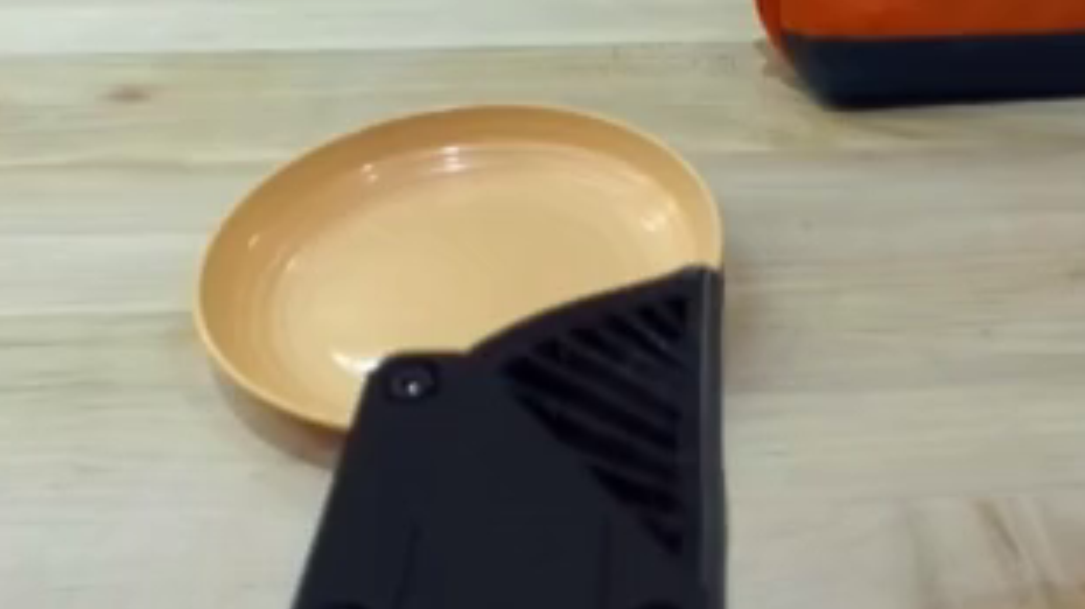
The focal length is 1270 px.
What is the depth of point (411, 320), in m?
0.442
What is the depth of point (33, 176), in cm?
51.5
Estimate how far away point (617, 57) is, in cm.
58.7
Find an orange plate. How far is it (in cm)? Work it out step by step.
Pixel: (470, 215)
Endpoints: (203, 344), (658, 144)
Size in pixels = √((658 - 203)² + (344 - 144)²) = 497 px
Real size ≈ 17.6 cm
Distance from the camera = focal length · real size / size in pixels = 1270 · 17.6 / 497 = 45.0 cm
